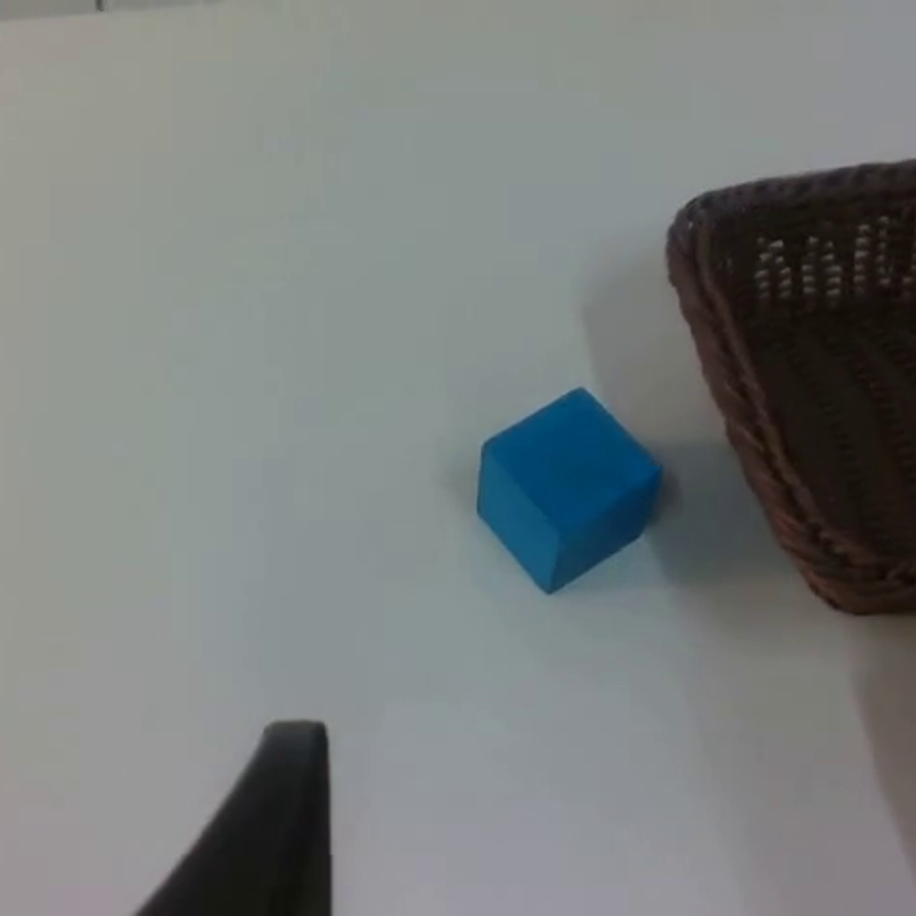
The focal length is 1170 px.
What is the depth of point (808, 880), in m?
0.396
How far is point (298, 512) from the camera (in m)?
0.484
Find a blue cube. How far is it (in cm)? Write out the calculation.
Location: (569, 485)
Opposite edges: (502, 539), (628, 434)
Size in pixels = √((628 - 502)² + (539 - 434)²) = 164 px
True size ≈ 6.4 cm
Distance = focal length × true size / size in pixels = 1170 × 6.4 / 164 = 45.7 cm
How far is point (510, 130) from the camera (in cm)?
60.8
